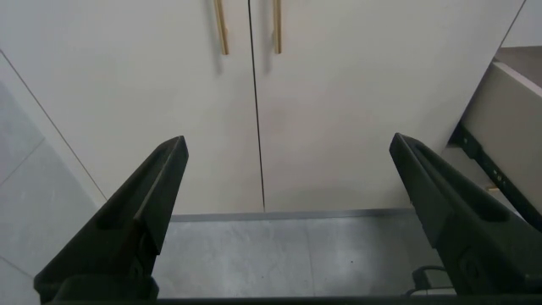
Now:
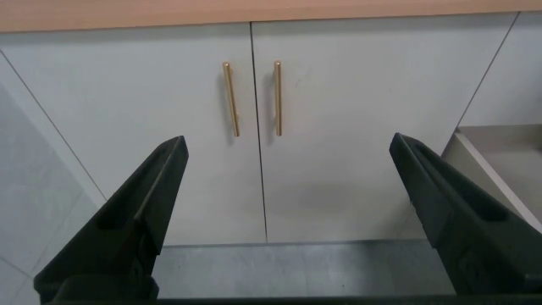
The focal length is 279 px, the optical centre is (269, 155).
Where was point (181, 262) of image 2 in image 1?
[168, 237]
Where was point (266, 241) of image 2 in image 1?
[263, 210]
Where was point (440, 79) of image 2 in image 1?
out of view
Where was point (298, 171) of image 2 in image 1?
[301, 113]
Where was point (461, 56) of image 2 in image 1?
out of view
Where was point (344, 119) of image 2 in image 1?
[358, 35]
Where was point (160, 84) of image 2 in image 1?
out of view
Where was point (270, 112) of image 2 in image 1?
[267, 23]
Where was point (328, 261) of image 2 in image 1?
[334, 235]
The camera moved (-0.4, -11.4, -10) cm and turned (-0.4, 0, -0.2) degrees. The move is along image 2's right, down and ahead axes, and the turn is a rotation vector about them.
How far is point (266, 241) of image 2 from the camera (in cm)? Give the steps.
In image 1: (263, 210)
Lens distortion: small
Without the rotation = (263, 210) rotated by (0.4, 0, 0.2) degrees = (263, 208)
Disparity in y = 208 − 241 = -33 px
Pixels from centre = 208 − 155 = 53 px
Depth = (focal length × move down − pixels from centre × move ahead) / disparity = (279 × (-11.4) − 53 × (-10)) / (-33) = (-3180.6 − (-530)) / (-33) = -2650.6 / (-33) = 80.3 cm
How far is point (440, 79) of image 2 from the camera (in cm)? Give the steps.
In image 1: out of view, so can't triangulate
Estimated depth ≈ 45.7 cm
